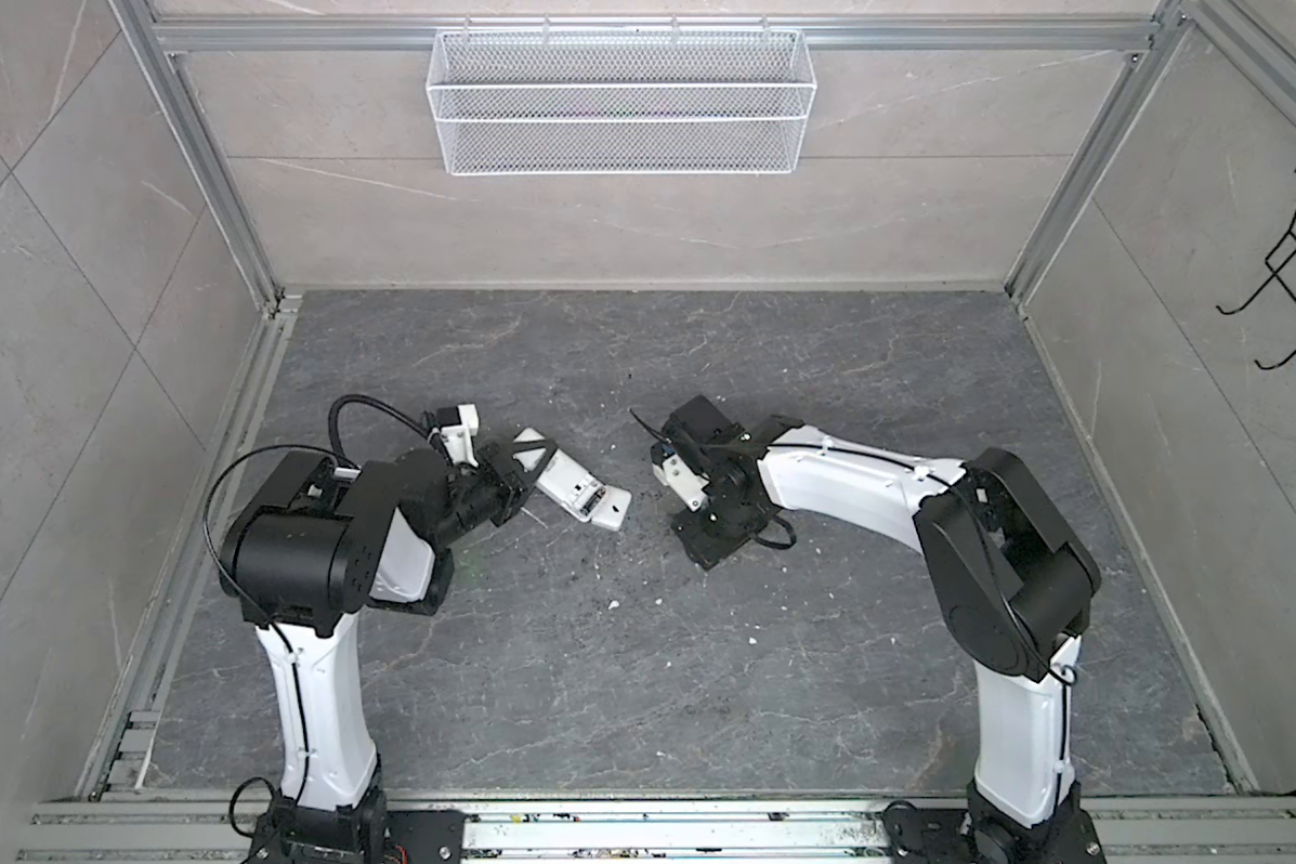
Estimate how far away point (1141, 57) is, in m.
0.951
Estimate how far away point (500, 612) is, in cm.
90.3
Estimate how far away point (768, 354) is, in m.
1.154
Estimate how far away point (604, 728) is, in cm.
82.7
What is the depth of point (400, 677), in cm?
85.9
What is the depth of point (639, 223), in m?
1.172
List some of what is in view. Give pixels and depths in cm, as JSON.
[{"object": "white remote control", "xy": [566, 480], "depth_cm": 94.1}, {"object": "aluminium front rail", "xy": [521, 851], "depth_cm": 76.6}, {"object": "white wire mesh basket", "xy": [498, 112], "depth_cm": 90.0}]
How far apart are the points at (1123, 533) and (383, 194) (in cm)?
109.9
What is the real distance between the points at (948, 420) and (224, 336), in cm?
105.2
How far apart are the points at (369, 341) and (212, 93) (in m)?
0.381
